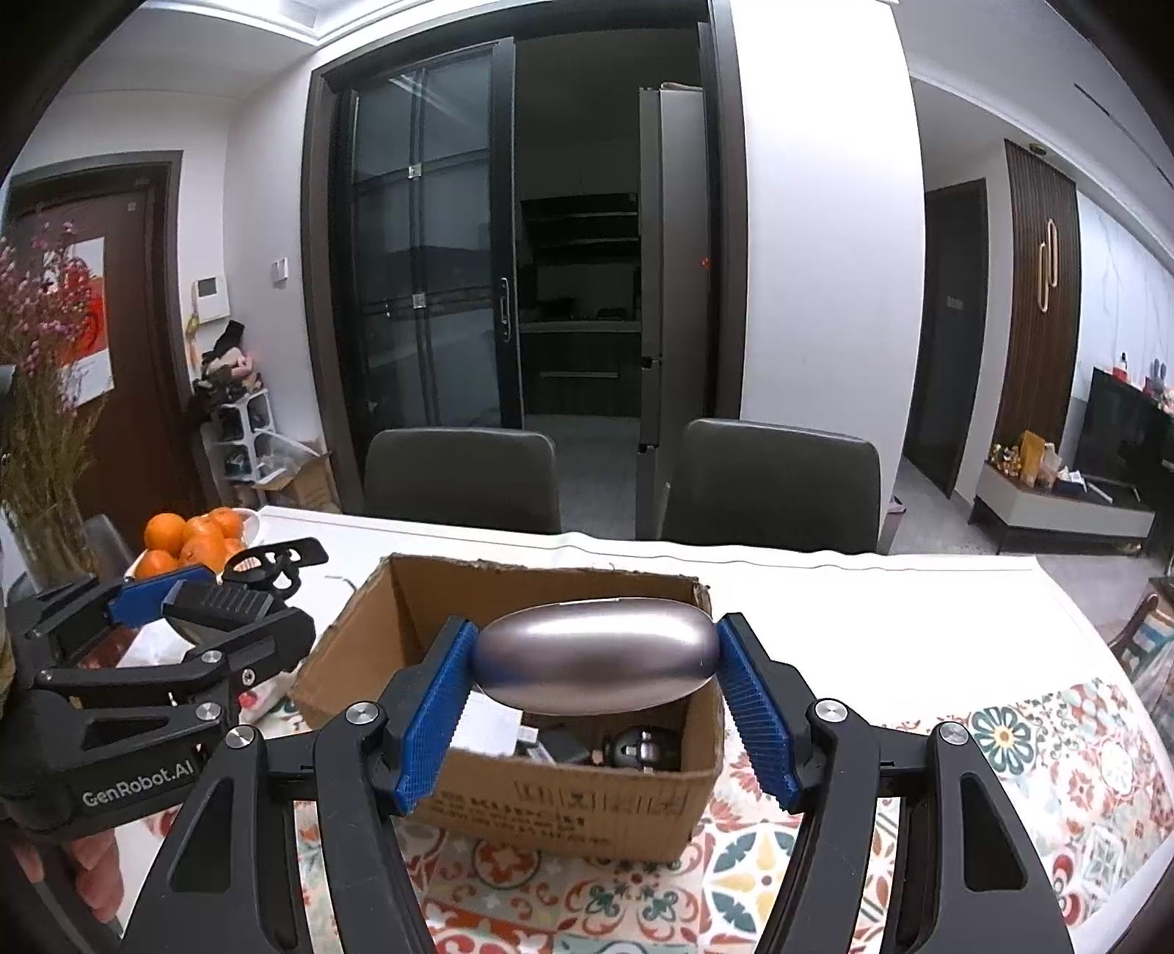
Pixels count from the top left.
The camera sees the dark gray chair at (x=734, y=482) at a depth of 73.7 centimetres.
